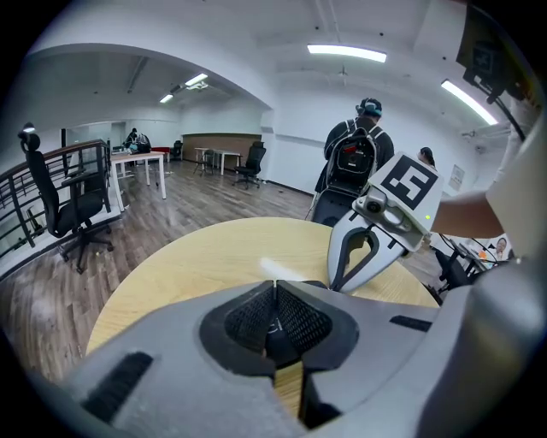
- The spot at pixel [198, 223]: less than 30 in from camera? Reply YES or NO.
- NO
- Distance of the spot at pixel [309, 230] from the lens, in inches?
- The depth is 13.1 in.
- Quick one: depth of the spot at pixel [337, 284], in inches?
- It's 5.7 in away.
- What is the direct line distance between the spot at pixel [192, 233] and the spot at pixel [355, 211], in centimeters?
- About 28.5 cm.
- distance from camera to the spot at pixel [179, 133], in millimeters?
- It's about 4447 mm away.
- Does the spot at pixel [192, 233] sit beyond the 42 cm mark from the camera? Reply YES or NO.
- NO
